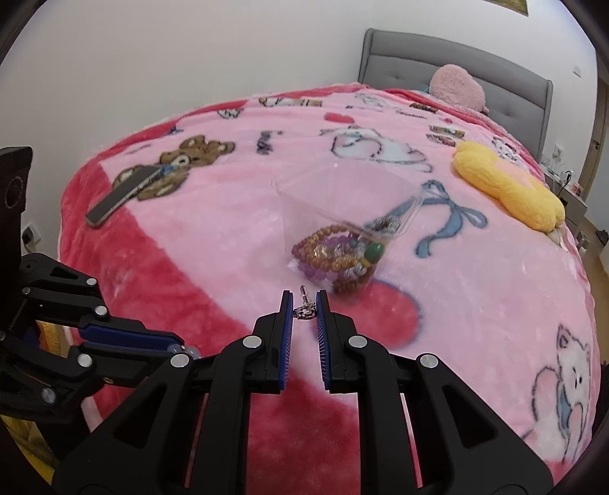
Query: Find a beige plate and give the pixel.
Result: no beige plate in view
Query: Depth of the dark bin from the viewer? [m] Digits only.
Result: dark bin not visible
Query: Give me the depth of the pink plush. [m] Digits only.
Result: 1.029
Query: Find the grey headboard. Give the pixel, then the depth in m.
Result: [399, 57], 1.294 metres
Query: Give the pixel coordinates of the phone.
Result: [122, 195]
